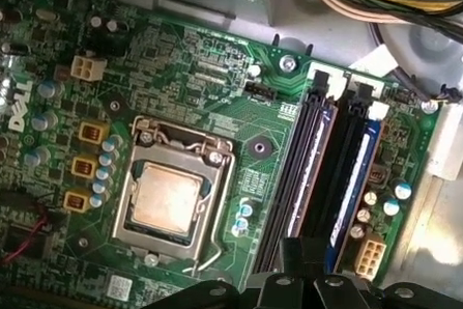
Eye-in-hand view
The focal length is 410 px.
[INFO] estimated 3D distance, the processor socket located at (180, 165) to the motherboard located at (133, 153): 25mm
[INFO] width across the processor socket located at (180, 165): 51mm
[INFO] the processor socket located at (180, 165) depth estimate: 202mm
